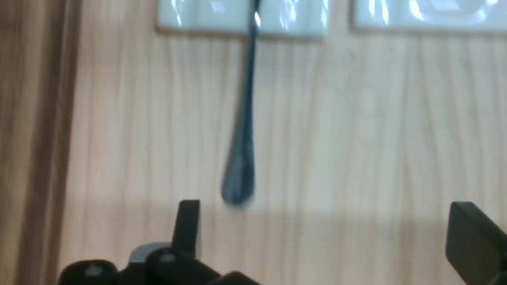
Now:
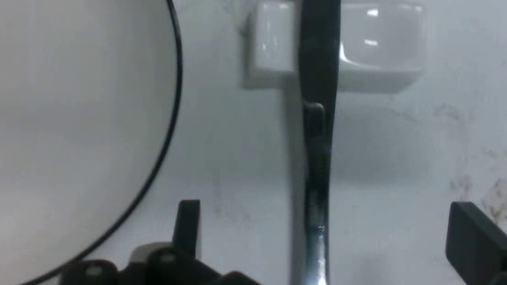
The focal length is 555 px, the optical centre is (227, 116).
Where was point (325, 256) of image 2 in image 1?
out of view
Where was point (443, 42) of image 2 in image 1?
out of view
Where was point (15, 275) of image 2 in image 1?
out of view
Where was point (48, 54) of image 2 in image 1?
out of view
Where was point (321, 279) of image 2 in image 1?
out of view
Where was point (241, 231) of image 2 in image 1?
out of view
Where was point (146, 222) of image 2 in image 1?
out of view
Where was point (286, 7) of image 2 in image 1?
out of view
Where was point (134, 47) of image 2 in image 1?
out of view
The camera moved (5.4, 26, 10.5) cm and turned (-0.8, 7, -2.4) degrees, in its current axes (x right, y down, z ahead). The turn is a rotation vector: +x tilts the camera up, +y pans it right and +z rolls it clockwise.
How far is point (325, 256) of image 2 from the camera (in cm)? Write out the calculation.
In image 1: out of view, so can't triangulate
Estimated depth: about 22.3 cm
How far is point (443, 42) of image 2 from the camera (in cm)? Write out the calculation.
In image 1: out of view, so can't triangulate
Estimated depth: about 23.8 cm
